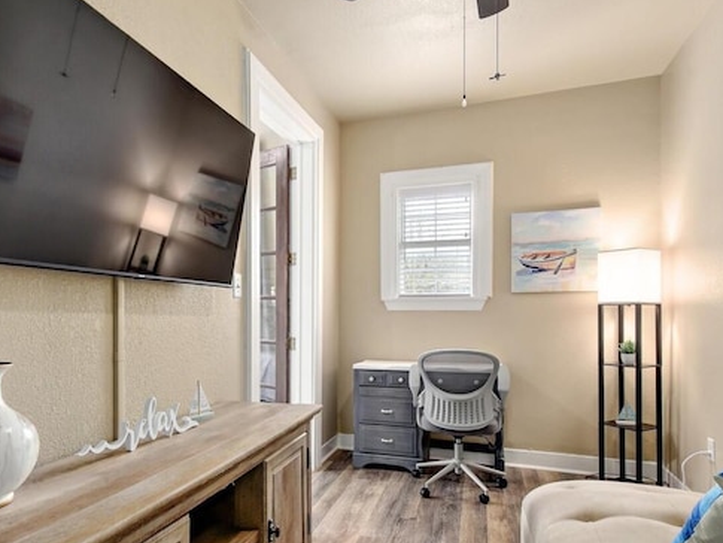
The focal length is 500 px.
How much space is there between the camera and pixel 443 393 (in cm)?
317

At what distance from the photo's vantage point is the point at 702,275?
2.89 meters

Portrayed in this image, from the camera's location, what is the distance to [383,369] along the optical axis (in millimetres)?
3576

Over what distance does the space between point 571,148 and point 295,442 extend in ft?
9.76

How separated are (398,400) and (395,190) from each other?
1674 mm

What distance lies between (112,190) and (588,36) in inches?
112

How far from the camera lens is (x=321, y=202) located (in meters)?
3.66

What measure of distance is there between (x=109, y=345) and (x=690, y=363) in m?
3.12

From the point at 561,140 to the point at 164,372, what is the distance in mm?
3199

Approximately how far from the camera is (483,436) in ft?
11.5

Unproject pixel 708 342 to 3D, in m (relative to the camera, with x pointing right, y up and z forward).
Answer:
(1.84, -0.38, 2.78)

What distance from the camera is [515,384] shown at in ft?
12.3

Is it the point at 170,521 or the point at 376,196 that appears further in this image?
the point at 376,196

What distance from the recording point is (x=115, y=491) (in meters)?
1.10

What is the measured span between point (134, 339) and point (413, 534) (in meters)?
1.74

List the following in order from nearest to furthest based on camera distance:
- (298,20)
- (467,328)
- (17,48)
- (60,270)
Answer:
1. (17,48)
2. (60,270)
3. (298,20)
4. (467,328)

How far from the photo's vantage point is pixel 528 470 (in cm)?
360

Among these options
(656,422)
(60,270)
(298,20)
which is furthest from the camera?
(656,422)

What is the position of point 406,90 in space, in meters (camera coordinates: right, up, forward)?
(0.31, 1.31, 3.69)

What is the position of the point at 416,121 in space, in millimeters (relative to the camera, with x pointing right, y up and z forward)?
(433, 1202, 4103)

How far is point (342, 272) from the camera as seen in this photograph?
4.18 metres

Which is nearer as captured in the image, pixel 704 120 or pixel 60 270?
pixel 60 270
